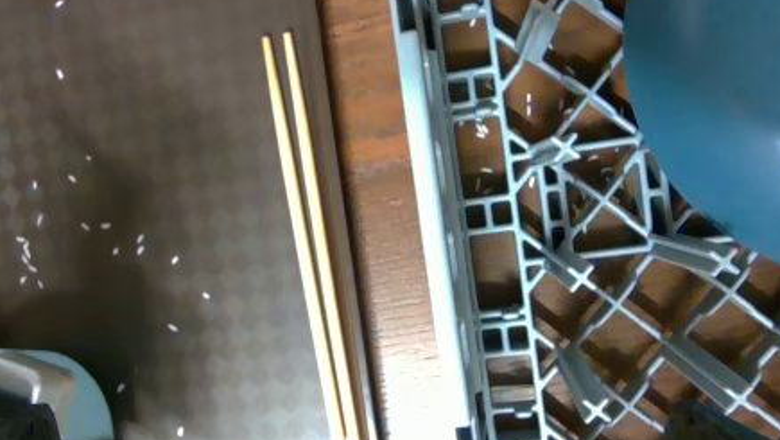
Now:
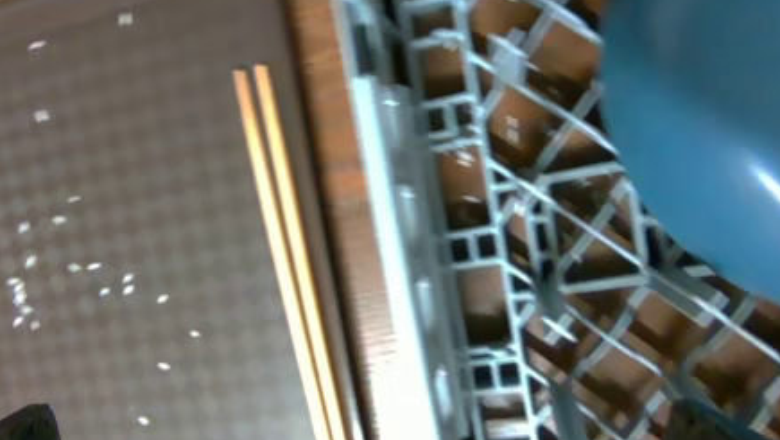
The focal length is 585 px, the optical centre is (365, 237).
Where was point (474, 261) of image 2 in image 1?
[489, 228]
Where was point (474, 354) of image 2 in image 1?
[485, 318]
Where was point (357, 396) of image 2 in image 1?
[367, 360]
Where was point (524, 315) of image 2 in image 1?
[533, 281]
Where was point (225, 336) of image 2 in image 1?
[236, 299]
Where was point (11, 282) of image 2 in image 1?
[19, 240]
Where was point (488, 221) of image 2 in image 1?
[505, 190]
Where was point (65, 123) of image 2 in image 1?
[83, 81]
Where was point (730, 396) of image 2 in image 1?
[725, 360]
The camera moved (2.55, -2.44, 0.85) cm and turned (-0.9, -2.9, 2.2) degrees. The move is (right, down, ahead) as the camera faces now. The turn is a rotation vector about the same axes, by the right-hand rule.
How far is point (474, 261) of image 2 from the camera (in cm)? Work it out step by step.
Match in image 1: (489, 228)
Lens distortion: small
With the camera's turn undone = (489, 228) rotated by (0.9, 2.9, -2.2) degrees = (520, 213)
Parallax in y = 213 − 261 = -48 px
Pixels from centre = 213 − 237 = -24 px
Depth = (focal length × move down − pixels from centre × move ahead) / parallax = (585 × (-2.44) − (-24) × 0.85) / (-48) = (-1427.4 − (-20.4)) / (-48) = -1407 / (-48) = 29.3 cm
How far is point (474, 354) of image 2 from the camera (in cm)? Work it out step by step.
Match in image 1: (485, 318)
Lens distortion: small
With the camera's turn undone = (485, 318) rotated by (0.9, 2.9, -2.2) degrees = (519, 304)
Parallax in y = 304 − 354 = -50 px
Pixels from centre = 304 − 237 = 67 px
Depth = (focal length × move down − pixels from centre × move ahead) / parallax = (585 × (-2.44) − 67 × 0.85) / (-50) = (-1427.4 − 56.95) / (-50) = -1484.35 / (-50) = 29.7 cm
